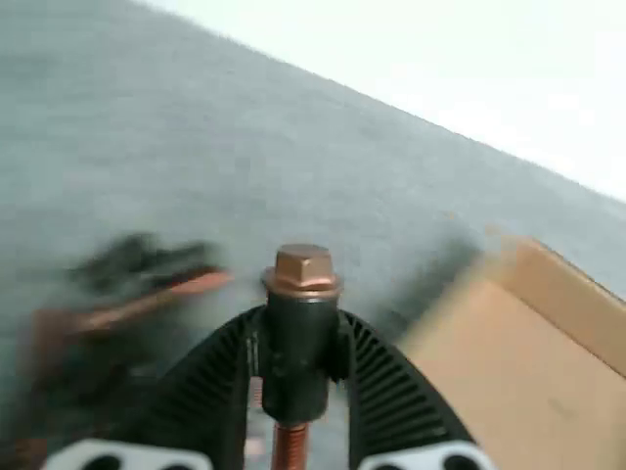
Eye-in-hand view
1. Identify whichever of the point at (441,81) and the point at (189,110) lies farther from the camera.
The point at (441,81).
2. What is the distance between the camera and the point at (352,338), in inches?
About 4.4 inches.
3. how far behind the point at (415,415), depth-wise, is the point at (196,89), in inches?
About 11.2 inches.
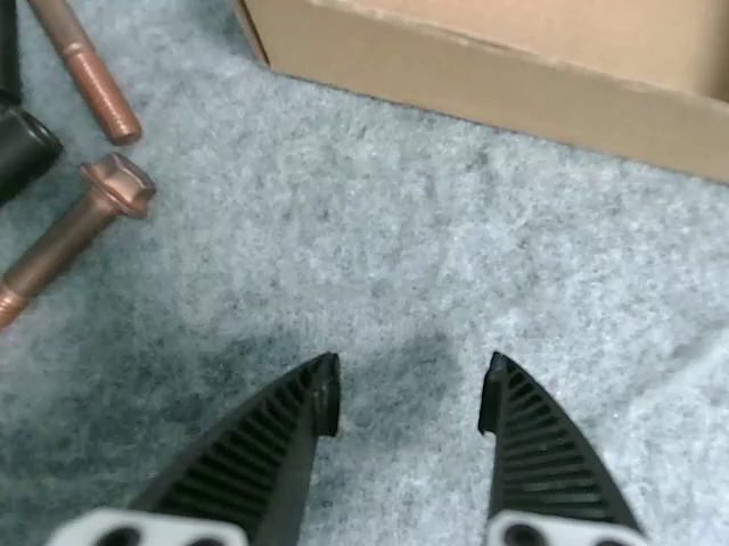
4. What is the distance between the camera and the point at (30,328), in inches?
About 5.9 inches.
